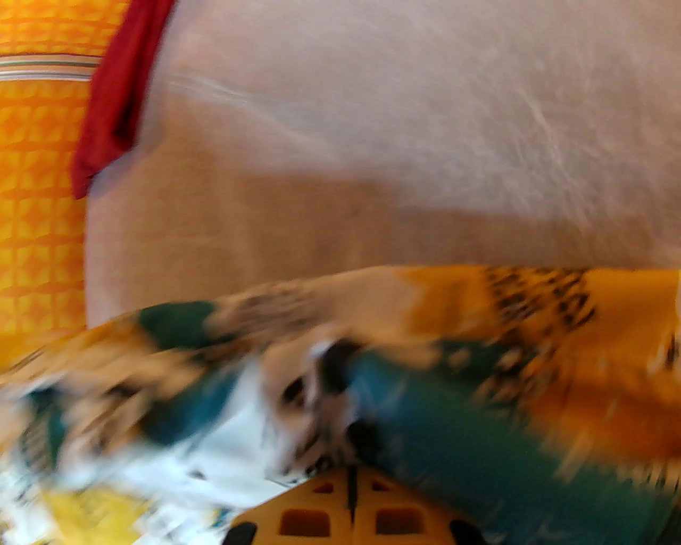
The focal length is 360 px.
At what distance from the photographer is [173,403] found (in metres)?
0.079

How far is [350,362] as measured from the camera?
82mm

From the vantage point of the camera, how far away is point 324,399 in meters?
0.083

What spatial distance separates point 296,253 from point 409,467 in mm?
79

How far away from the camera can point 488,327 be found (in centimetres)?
7.7

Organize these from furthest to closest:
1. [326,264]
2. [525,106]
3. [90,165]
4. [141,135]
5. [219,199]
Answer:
1. [90,165]
2. [141,135]
3. [219,199]
4. [326,264]
5. [525,106]

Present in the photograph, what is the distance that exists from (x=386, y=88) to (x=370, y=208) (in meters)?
0.038

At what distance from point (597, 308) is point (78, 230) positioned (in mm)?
583

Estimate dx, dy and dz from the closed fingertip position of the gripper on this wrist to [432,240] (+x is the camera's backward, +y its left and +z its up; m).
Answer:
(-0.001, -0.022, 0.062)

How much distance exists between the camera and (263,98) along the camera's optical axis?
0.130 m

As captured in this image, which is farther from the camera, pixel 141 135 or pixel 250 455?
pixel 141 135

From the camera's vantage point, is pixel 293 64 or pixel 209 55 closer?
pixel 293 64

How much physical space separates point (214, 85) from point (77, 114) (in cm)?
41.7

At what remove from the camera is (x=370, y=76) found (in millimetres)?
98

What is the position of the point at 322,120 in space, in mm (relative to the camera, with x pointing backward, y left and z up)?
(-111, 6, 57)

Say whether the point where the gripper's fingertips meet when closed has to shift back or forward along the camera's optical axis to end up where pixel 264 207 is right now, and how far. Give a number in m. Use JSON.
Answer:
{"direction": "forward", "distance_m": 0.042}

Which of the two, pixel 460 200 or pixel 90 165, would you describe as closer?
pixel 460 200

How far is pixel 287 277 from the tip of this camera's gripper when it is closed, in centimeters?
6.8

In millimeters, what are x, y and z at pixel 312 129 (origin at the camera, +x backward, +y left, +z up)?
(-114, 9, 55)

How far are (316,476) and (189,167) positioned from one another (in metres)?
0.162

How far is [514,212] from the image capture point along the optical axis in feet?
0.250

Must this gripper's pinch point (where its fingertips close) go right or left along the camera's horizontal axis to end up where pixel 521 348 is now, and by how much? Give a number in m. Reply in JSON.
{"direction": "right", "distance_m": 0.039}

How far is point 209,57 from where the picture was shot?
0.160 metres

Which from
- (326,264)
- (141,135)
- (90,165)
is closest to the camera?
(326,264)

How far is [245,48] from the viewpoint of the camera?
0.137 metres

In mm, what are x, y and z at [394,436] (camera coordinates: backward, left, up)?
(-77, -13, -33)

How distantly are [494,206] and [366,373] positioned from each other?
0.050 meters
